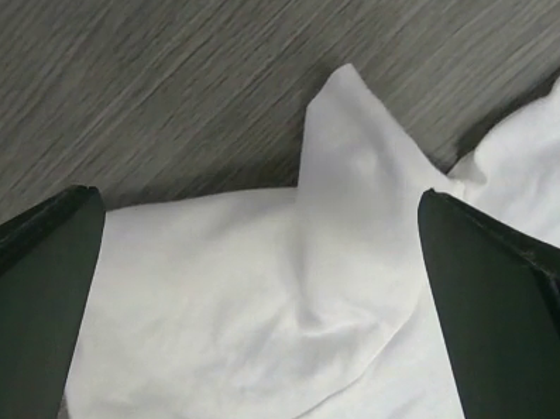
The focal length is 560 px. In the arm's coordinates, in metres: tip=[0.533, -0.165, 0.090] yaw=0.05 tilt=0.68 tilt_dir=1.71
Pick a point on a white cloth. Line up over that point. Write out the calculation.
White cloth: pixel (260, 330)
Where the gripper would land: (274, 146)
Gap right in the image ≈ -0.006 m
Gap up in the image ≈ -0.081 m
Image right, in the arm's axes = (cos(yaw), sin(yaw)) = (cos(0.05), sin(0.05)) = (0.999, 0.050)
Image up, in the arm's axes = (-sin(yaw), cos(yaw)) = (-0.050, 0.999)
Move = gap right × image right + gap up × image up = -0.006 × (0.999, 0.050) + (-0.081) × (-0.050, 0.999) = (-0.002, -0.081) m
Target = tip + move = (0.533, -0.165) + (-0.002, -0.081) = (0.531, -0.246) m
Length of the move = √((-0.002)² + (-0.081)²) = 0.081 m
Lined up before the move (within 0.02 m)? 0.081 ≥ 0.02, so no
